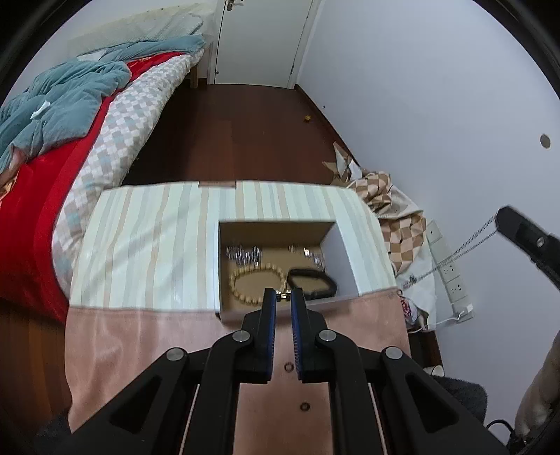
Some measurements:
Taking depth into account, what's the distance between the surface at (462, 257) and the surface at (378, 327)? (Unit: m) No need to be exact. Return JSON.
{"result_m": 0.59}
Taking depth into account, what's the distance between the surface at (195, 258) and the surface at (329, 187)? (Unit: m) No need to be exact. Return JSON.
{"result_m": 0.31}
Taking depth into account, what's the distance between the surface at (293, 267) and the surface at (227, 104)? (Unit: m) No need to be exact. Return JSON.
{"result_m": 1.63}
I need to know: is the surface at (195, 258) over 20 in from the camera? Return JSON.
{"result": false}
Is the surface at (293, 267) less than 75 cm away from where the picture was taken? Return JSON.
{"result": true}
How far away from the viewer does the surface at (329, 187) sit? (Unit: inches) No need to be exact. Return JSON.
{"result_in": 18}
